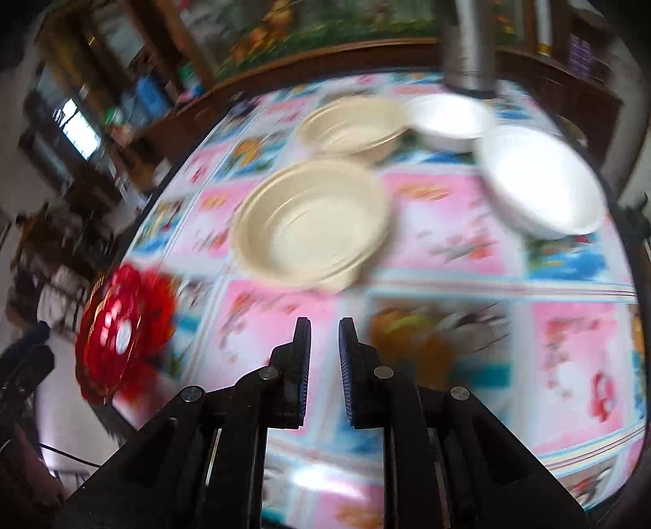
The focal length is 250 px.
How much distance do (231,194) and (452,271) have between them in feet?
0.99

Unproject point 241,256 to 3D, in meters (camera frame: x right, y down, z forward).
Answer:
(-0.070, -0.009, 0.210)

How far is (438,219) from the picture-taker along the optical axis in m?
0.22

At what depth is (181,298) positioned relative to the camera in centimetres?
26.4

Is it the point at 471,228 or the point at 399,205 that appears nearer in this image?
the point at 471,228

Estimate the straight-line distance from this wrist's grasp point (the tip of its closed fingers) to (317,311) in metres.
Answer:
0.08

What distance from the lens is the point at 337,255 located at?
0.23m

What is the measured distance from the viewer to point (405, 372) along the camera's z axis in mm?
162

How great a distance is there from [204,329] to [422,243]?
0.23 m

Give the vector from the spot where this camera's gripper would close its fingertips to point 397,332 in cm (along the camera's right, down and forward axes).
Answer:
(5.6, 1.4, 5.1)

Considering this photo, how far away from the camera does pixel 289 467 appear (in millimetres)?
142

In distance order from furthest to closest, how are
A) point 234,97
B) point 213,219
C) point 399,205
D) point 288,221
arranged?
point 234,97 → point 213,219 → point 288,221 → point 399,205

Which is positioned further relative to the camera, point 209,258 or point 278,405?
point 209,258

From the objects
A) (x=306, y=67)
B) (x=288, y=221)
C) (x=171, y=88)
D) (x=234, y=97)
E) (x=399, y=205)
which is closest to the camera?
(x=399, y=205)

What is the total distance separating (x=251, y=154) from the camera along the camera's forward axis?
1.275ft

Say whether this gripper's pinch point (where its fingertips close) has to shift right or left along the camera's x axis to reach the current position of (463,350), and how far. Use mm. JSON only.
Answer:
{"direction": "right", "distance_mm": 103}

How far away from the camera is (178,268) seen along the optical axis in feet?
0.96

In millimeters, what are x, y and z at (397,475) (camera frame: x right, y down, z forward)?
(16, 45, 38)

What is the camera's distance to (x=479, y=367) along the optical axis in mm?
145

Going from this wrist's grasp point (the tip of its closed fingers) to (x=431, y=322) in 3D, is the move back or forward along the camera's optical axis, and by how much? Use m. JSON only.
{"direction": "forward", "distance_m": 0.046}

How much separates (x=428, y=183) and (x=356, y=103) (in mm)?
169

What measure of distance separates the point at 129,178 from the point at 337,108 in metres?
2.33

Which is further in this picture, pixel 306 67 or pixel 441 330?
pixel 306 67

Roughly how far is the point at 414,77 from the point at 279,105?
31.6 centimetres

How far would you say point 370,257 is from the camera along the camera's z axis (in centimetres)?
22.0

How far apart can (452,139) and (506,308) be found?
18.4cm

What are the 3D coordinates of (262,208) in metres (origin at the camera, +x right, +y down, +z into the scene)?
(-0.062, -0.059, 0.250)
